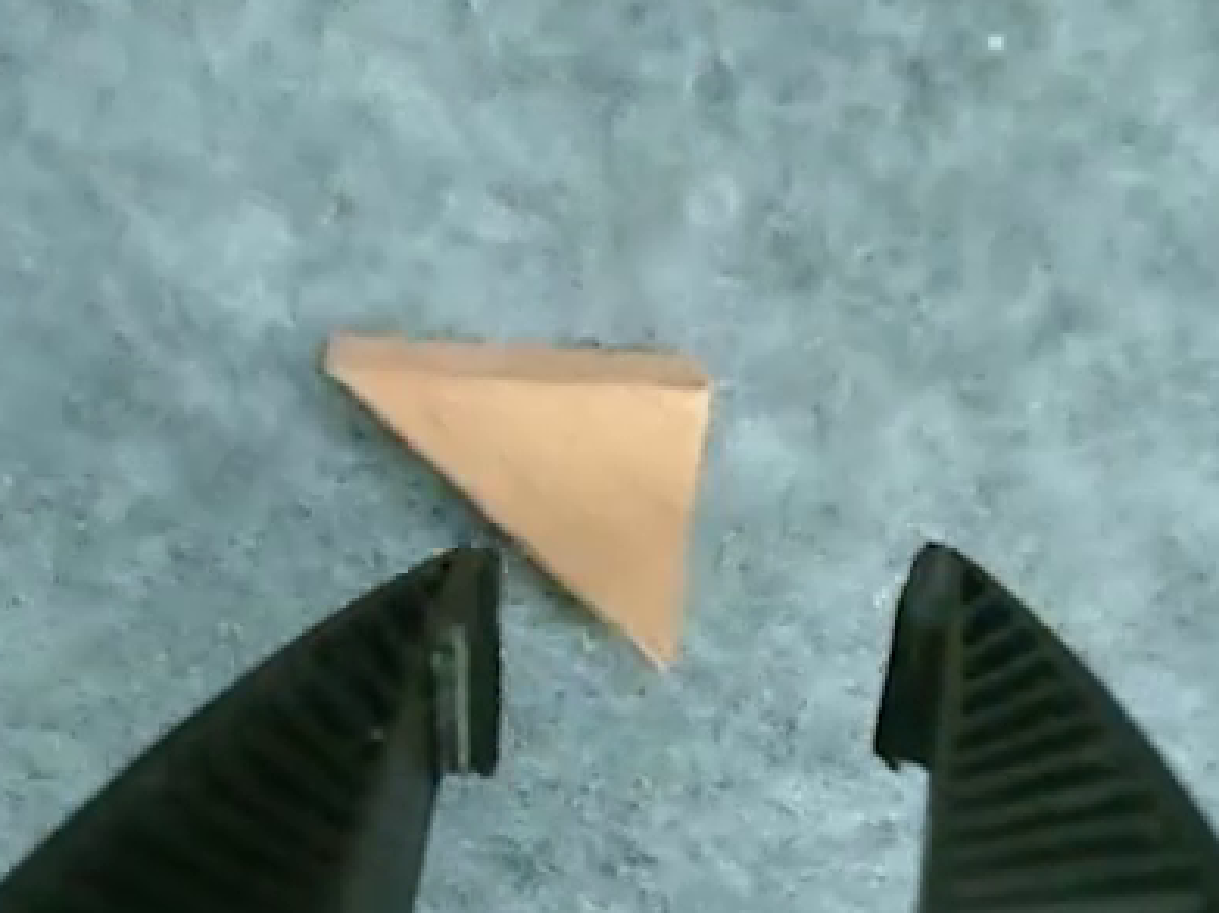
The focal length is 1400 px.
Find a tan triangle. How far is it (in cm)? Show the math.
Position in the image: (544, 453)
Edges: (486, 516), (638, 351)
Apparent span = √((638 − 486)² + (516 − 351)²) = 224 px
Actual span ≈ 2.1 cm
Depth = focal length × actual span / apparent span = 1400 × 2.1 / 224 = 13.1 cm
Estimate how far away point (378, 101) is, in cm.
12.4
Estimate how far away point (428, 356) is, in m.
0.131
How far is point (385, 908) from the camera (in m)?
0.095
